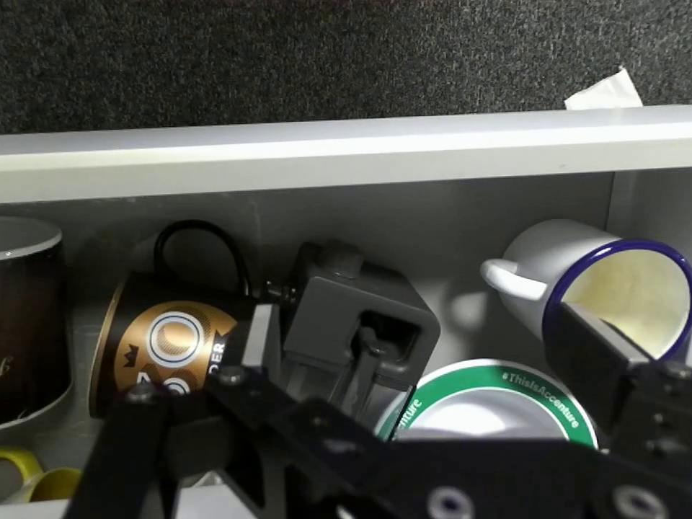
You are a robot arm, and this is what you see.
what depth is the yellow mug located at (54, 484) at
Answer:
32.2 centimetres.
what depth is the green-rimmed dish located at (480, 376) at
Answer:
34.6 centimetres.
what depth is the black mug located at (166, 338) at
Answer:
26.0 centimetres.
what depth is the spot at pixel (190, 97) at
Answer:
93.2 centimetres.
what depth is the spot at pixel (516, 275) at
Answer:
29.7 centimetres.
